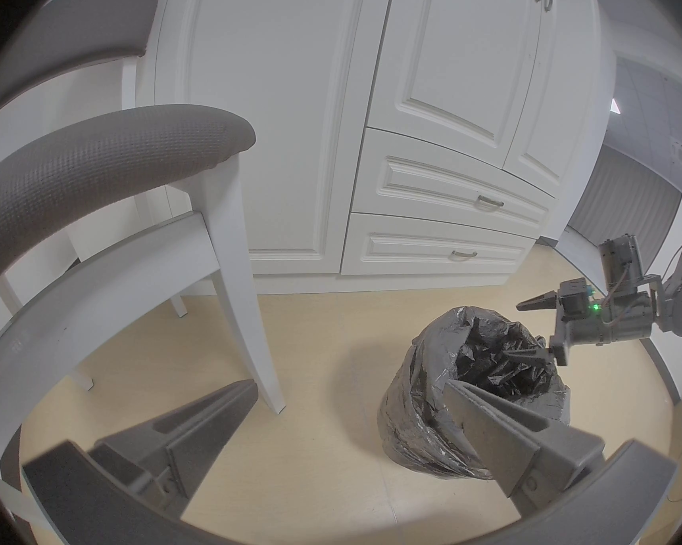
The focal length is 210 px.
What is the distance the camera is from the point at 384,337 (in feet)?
1.682

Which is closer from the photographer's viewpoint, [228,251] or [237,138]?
[237,138]

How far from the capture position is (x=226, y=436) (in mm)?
63

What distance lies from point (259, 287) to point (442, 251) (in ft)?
1.791

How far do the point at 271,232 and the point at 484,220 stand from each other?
1.958ft

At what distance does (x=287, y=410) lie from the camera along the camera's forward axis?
0.341 m

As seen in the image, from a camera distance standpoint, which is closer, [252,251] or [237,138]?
[237,138]

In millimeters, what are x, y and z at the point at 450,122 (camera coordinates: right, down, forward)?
(230, -328, 350)

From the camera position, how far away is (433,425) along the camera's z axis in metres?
0.165

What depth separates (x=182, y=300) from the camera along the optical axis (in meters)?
0.506

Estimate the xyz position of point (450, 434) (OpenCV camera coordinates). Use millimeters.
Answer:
(105, 155, 146)

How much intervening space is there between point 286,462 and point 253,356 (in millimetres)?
248

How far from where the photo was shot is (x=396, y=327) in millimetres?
545

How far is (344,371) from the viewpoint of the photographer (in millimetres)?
424

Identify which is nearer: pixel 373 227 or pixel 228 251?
pixel 228 251

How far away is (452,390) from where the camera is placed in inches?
3.02

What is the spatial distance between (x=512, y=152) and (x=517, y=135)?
4.9cm

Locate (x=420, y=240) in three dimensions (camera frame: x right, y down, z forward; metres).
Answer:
(0.220, -0.090, 0.543)

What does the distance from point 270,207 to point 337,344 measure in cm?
34.8

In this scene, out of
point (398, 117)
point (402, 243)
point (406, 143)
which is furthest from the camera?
point (402, 243)

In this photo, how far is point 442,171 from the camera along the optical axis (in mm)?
421

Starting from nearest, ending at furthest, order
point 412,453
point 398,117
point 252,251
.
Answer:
point 412,453 → point 398,117 → point 252,251

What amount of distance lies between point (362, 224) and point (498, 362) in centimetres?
39.2
